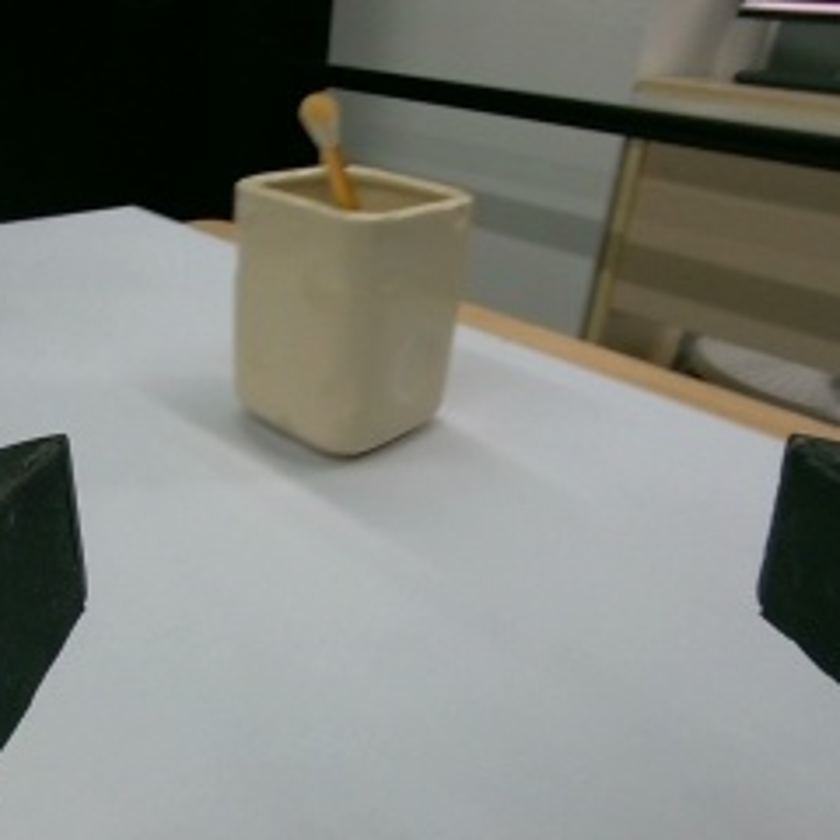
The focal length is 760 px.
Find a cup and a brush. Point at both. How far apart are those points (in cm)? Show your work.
Cup: pixel (348, 271), depth ~ 28.3 cm
Brush: pixel (316, 106), depth ~ 25.4 cm
Difference in the image plane ~ 5.1 cm
Depth difference = 28.3 - 25.4 = 2.9 cm
Straight-line distance = sqrt(difference in the image plane**2 + depth difference**2) = sqrt(5.1**2 + 2.9**2) = 5.9 cm
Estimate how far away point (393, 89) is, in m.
1.320
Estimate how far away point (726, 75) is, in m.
1.655
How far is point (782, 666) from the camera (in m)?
0.238
